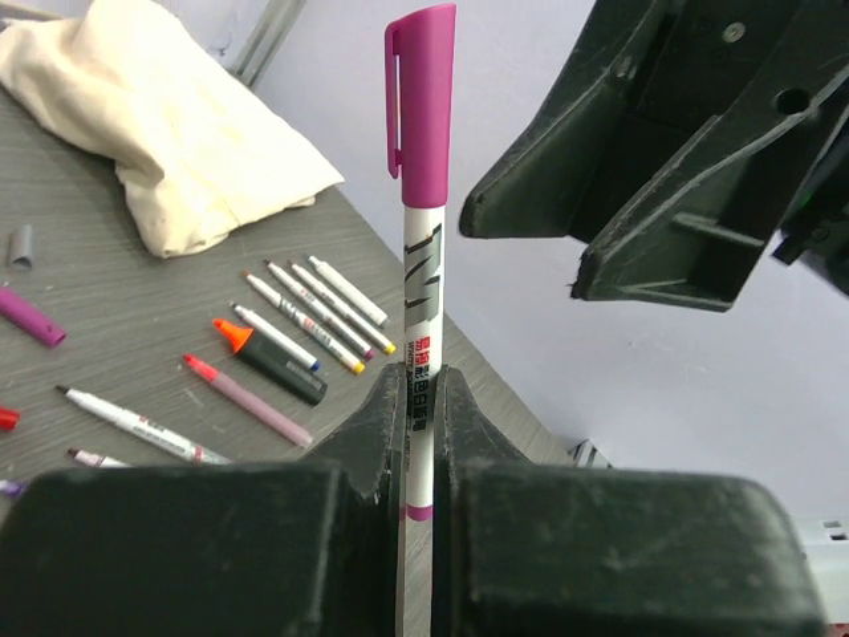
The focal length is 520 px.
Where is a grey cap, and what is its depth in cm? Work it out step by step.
Position in the image: (21, 238)
Edge pixels: (20, 227), (20, 270)
Apparent size = 270 - 227 = 43 px
Actual size: about 2.8 cm
Distance = focal length * actual size / apparent size = 520 * 2.8 / 43 = 33.9 cm
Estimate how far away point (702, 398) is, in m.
0.618
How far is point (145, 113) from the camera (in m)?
0.405
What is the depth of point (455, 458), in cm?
8.3
